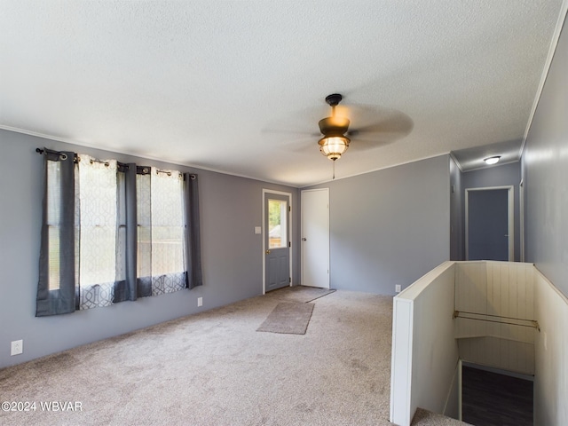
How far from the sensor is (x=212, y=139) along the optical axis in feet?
10.8

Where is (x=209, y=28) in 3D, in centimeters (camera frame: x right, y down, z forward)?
(-41, -101, 156)

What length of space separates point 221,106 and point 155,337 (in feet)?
9.02

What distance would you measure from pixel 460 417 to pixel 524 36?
441 centimetres

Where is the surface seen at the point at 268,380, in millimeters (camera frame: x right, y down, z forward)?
(-135, 1451, 2471)

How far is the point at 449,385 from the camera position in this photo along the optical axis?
3.35 m

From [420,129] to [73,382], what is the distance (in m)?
4.32

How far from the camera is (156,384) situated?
7.82 feet

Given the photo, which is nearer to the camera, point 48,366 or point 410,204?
point 48,366

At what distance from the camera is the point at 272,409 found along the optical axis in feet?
6.82

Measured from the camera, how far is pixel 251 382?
2.44 metres

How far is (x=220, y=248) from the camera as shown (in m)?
4.74

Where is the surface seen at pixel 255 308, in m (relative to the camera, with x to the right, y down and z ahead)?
(-0.47, 1.55, 4.62)

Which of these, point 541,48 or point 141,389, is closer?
point 541,48

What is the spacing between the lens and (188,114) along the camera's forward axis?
2.61m

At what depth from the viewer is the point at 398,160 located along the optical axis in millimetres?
4938

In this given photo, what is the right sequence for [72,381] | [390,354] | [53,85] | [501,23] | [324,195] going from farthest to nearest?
[324,195]
[390,354]
[72,381]
[53,85]
[501,23]

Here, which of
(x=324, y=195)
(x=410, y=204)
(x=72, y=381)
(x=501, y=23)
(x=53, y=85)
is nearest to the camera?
(x=501, y=23)

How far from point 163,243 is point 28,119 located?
6.40ft

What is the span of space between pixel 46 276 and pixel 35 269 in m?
0.12

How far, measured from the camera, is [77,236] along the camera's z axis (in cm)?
301

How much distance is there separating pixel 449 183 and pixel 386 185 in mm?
1057
